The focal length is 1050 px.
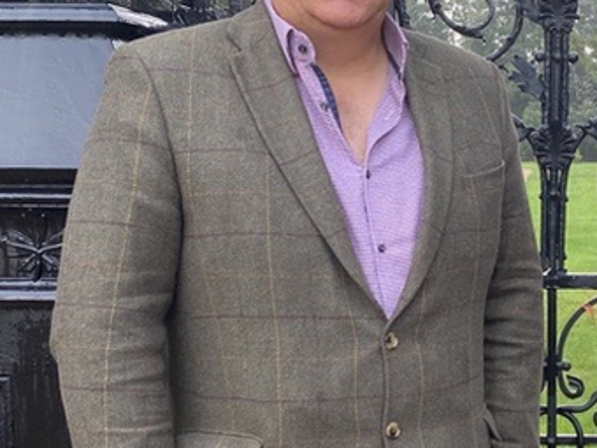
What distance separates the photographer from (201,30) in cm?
166

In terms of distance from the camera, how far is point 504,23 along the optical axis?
2.62 metres

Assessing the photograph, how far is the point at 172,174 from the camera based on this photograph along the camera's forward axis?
155 cm

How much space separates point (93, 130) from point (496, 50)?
49.8 inches

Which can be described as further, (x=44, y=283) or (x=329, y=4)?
(x=44, y=283)

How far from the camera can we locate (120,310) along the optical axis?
1517mm

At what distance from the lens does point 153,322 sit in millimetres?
1547

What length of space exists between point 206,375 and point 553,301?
120cm

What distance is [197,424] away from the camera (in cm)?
162

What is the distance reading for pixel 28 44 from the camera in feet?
7.80

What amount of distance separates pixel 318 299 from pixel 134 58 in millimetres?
434

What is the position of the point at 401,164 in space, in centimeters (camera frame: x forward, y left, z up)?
(163, -16, 9)

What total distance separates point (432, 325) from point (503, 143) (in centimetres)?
35

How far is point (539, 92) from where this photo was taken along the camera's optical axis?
2509 mm

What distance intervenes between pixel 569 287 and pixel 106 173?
4.31ft

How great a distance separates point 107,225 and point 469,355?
58 cm

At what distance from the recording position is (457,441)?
1632 mm

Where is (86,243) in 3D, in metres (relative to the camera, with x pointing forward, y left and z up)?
(1.53, 0.28, -0.03)

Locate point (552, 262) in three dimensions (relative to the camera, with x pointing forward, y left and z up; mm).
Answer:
(2492, -611, -92)

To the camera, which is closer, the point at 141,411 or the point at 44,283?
the point at 141,411
